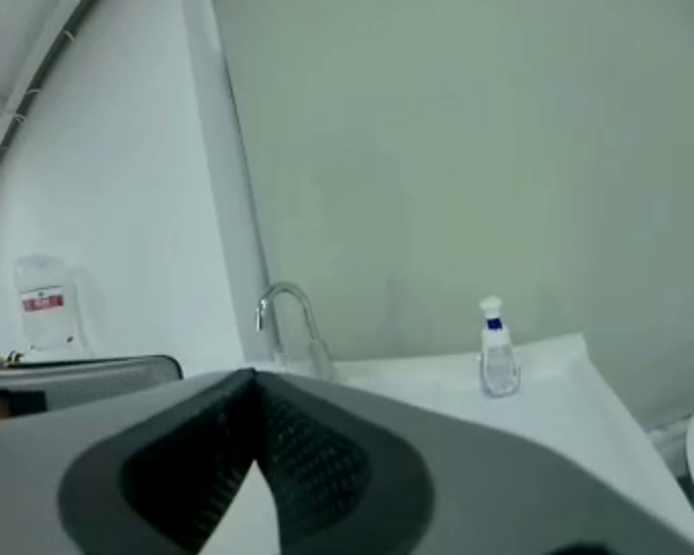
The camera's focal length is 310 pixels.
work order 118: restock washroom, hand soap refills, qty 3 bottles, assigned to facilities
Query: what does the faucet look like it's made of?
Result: shiny metal
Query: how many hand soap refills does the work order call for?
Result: 3 bottles
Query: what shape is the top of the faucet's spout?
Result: a curved arch
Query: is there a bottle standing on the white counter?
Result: yes, there's a bottle on the white surface.
Query: Roughly how far is the bottle located at (499,345) from the surface at (7,127) in the actual scene? No need to be exact.
Result: About 3291 mm, straight-line.
